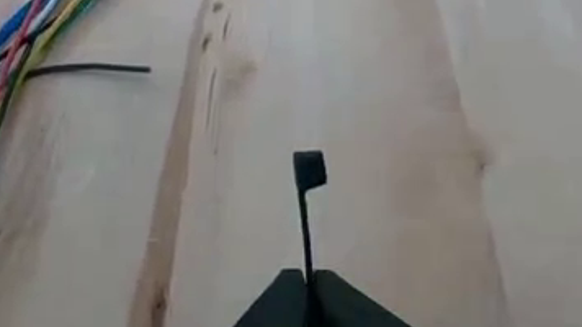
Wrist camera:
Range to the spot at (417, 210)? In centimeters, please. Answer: The camera is 15.7cm from the spot at (417, 210).
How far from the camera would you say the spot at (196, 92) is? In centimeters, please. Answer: About 19.5cm from the camera.
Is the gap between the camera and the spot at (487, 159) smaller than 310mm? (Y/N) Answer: Y.
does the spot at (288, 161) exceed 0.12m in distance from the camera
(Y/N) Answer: Y.
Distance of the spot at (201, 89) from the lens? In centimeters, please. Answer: Approximately 19.5cm.
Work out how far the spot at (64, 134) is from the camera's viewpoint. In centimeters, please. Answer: Maybe 18.8cm.
